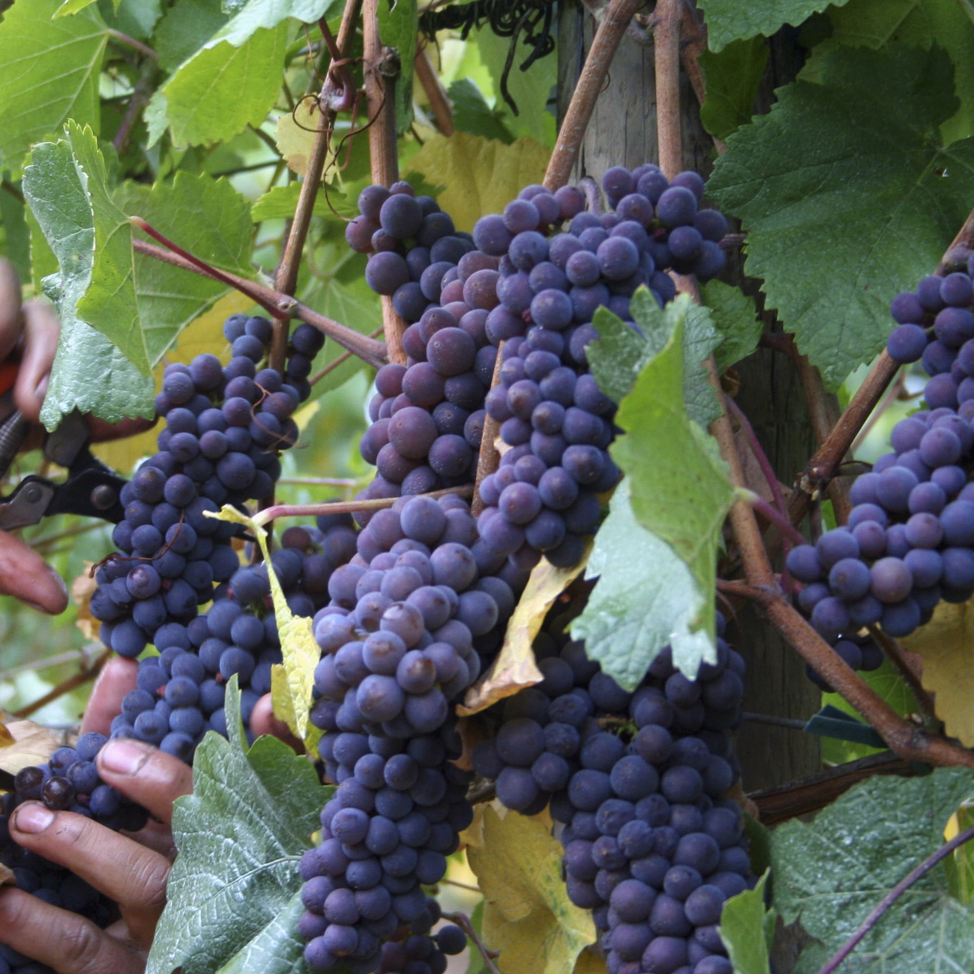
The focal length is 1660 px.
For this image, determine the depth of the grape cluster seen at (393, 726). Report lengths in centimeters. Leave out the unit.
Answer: 56.2
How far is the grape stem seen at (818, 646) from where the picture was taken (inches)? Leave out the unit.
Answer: 21.7
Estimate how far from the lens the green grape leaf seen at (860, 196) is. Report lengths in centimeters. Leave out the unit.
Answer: 63.9
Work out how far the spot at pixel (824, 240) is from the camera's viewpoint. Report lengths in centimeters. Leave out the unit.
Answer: 63.0
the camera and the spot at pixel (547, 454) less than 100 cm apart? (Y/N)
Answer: Y
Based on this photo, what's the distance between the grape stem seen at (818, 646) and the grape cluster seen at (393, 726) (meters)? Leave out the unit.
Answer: 0.144
